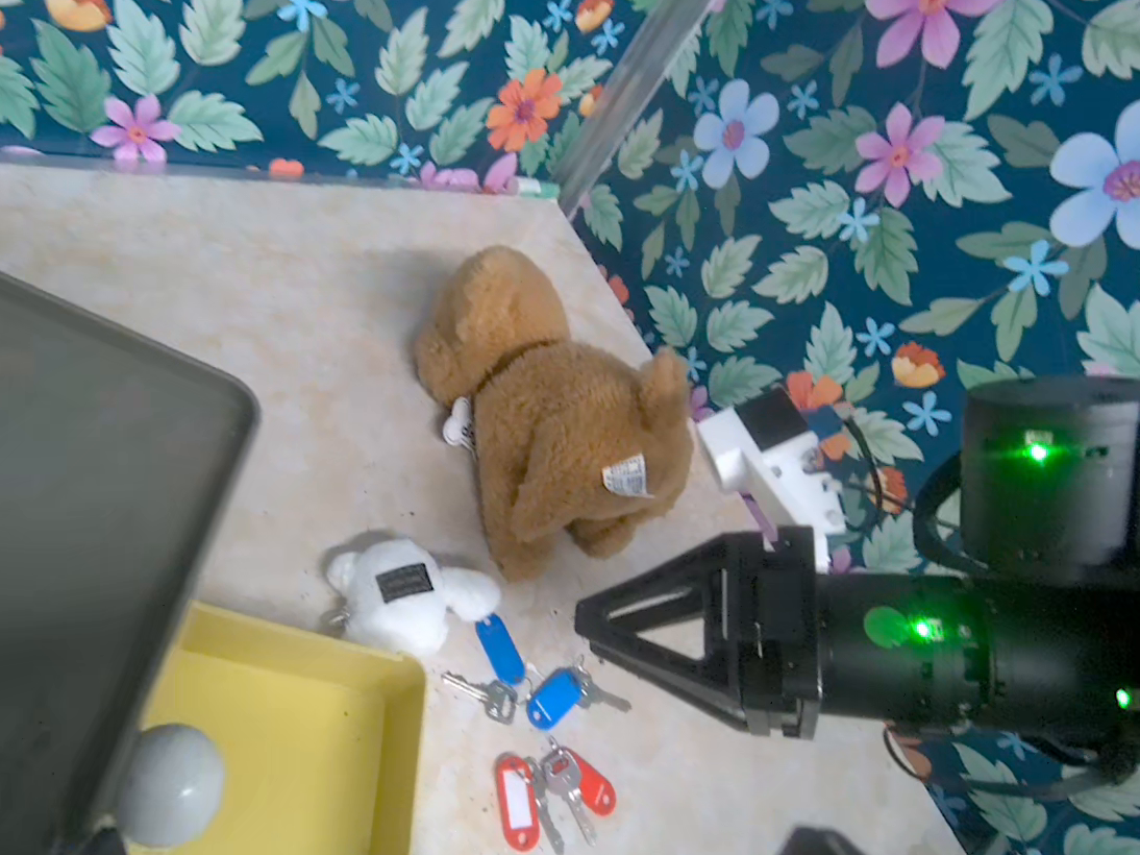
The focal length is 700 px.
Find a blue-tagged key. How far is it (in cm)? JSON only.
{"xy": [496, 641], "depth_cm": 46.5}
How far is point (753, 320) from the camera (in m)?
0.697
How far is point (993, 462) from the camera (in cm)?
23.8
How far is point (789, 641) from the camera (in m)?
0.268
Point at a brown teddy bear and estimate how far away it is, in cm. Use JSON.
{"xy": [579, 424], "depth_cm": 42.7}
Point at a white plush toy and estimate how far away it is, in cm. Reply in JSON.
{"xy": [392, 581], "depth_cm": 41.0}
